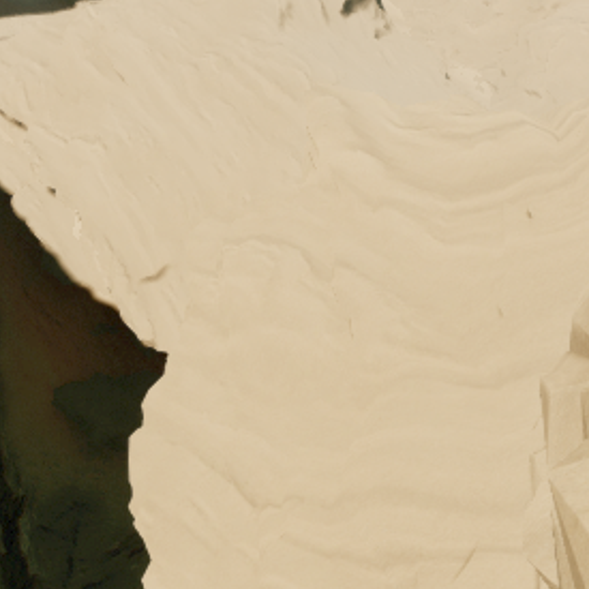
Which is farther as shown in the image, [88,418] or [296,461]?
[88,418]

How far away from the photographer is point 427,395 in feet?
36.5

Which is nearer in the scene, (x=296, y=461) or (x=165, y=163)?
(x=296, y=461)

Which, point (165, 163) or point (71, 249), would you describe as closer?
point (165, 163)

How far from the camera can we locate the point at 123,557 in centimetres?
3116

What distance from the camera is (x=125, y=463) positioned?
3427 centimetres

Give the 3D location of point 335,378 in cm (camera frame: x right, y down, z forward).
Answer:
(79, 155, 1318)

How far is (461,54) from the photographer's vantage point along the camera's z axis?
6422cm

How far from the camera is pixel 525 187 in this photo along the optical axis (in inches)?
488

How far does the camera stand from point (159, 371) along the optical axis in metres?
36.9

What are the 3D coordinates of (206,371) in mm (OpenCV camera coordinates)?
(-1901, 1634, 15130)

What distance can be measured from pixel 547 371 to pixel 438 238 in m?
7.22

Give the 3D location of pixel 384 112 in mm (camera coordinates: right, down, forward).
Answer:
(2133, -4333, 15892)

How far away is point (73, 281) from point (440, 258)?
1101 inches

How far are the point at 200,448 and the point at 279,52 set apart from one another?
95.0 feet

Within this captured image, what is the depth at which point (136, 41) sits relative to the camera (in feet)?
124

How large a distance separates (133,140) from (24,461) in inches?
649

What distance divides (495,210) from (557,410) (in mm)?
7993

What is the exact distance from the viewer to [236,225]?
16.7 metres

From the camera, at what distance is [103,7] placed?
4001 centimetres

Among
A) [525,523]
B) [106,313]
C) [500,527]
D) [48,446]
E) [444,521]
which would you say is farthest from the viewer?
[106,313]

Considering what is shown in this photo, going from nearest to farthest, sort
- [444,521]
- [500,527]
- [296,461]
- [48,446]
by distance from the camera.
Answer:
[500,527] < [444,521] < [296,461] < [48,446]

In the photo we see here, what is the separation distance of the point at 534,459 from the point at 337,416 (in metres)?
5.82
